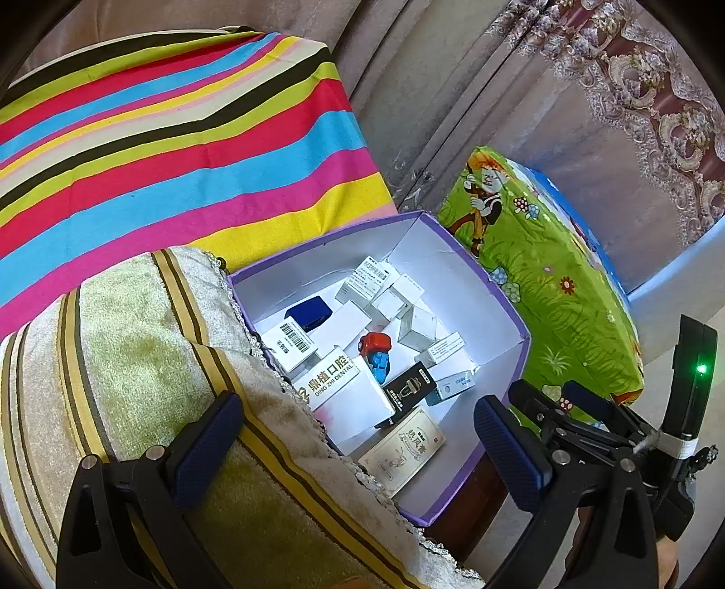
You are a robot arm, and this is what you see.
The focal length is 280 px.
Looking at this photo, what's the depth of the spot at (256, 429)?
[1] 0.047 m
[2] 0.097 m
[2] 0.097 m
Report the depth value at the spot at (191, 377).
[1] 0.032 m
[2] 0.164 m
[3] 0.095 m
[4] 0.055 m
[3] 0.095 m
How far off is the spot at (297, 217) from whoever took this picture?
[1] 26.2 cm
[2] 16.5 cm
[1] 26.2 cm
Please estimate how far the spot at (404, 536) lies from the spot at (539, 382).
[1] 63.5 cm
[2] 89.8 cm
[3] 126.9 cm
[1] 63.5 cm
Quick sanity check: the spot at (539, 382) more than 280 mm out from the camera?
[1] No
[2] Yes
[2] Yes
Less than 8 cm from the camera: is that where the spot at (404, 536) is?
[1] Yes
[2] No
[2] No
